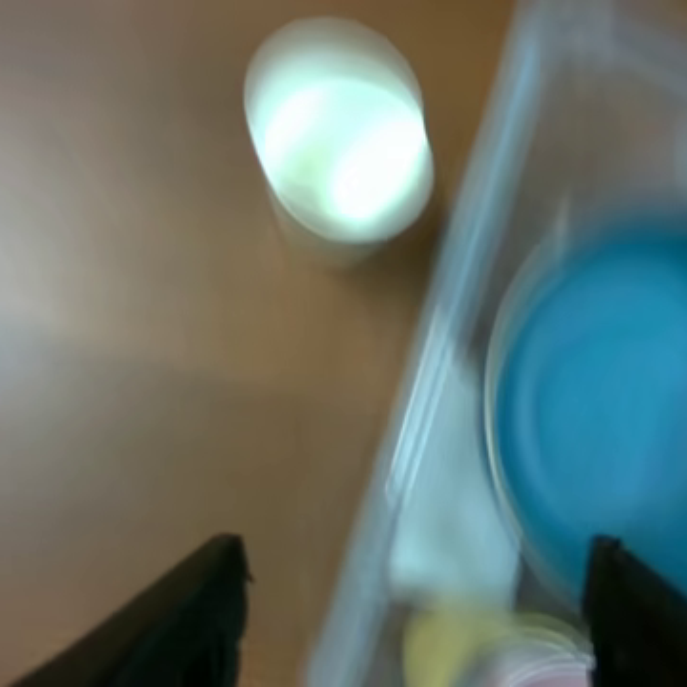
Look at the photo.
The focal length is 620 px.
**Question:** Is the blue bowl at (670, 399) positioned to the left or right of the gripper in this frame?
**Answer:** right

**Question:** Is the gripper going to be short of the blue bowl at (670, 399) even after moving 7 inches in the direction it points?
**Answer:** yes

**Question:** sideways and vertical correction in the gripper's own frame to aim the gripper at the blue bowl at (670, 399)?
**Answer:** right 14.4 centimetres, down 11.3 centimetres

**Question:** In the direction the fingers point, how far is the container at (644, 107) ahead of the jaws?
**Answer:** around 36.1 centimetres

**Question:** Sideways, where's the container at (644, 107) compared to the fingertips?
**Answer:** right 14.6 centimetres

